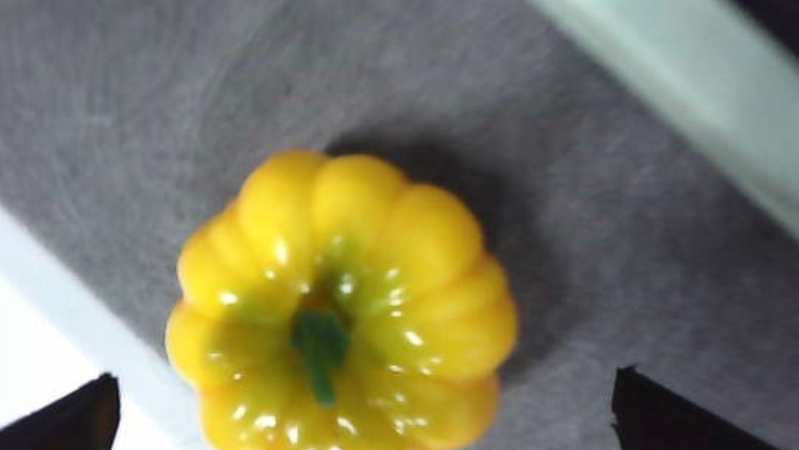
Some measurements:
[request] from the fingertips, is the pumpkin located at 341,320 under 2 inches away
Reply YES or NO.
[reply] YES.
